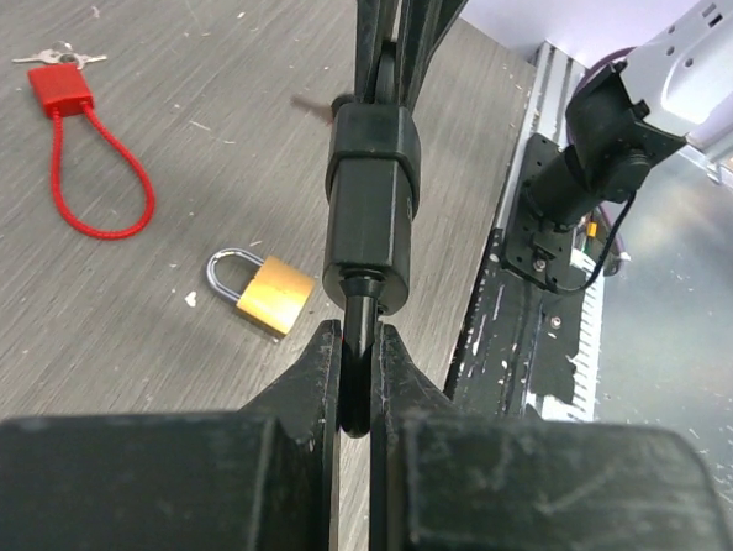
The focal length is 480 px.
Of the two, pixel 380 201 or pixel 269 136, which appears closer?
pixel 380 201

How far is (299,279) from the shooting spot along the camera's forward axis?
34.0 centimetres

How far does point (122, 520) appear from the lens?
0.100 ft

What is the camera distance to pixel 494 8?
66.0 cm

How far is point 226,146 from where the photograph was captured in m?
0.390

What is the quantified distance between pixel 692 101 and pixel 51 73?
45.7 cm

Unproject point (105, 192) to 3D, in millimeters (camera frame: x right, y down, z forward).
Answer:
(-182, -58, 333)

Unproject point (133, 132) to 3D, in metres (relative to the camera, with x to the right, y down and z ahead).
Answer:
(-0.177, -0.108, 0.363)

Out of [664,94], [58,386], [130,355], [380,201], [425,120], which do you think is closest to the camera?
[380,201]

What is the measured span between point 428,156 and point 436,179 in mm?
29

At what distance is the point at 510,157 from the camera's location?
1.734 feet

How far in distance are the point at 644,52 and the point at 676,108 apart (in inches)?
1.89

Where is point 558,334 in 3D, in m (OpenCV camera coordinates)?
(0.171, 0.052, 0.433)

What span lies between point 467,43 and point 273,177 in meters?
0.354

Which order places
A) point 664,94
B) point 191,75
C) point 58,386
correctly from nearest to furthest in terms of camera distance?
point 58,386
point 664,94
point 191,75

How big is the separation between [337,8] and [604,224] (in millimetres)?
375

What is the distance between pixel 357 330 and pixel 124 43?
0.397 metres

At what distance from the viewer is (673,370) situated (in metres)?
0.472

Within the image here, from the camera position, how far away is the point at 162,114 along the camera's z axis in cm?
38.0

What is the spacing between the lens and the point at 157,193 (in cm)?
34.8

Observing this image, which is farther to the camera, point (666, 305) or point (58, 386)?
point (666, 305)

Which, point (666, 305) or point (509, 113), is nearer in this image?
point (666, 305)

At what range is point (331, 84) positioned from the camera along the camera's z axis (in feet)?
1.547
